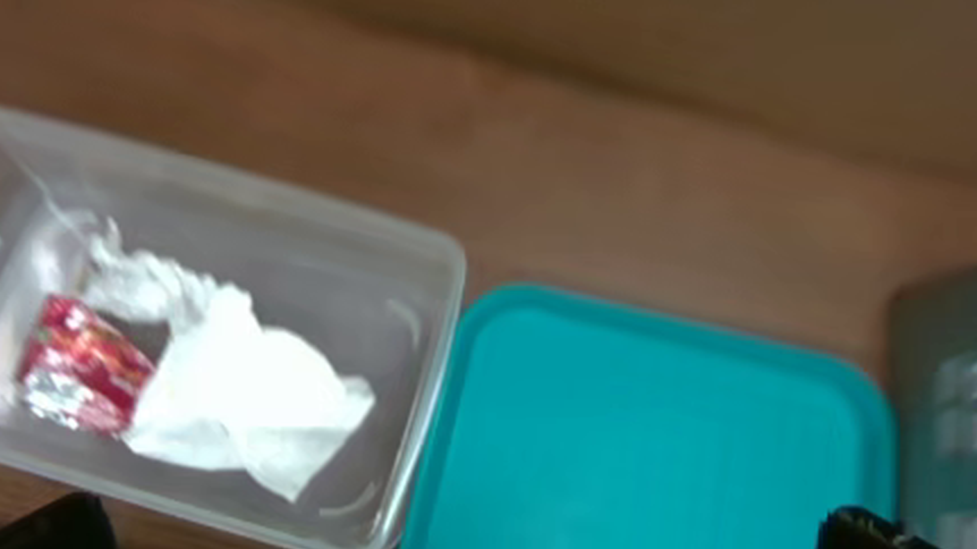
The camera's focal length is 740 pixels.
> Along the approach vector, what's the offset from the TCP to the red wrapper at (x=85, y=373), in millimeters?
308
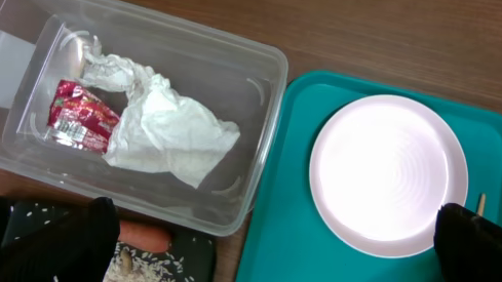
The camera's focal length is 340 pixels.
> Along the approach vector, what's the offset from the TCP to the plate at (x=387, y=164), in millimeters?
259
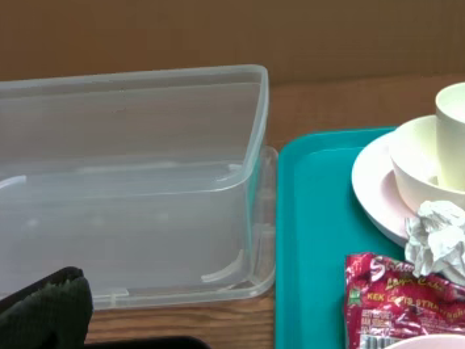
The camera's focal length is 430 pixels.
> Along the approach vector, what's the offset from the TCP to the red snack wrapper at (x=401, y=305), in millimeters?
108
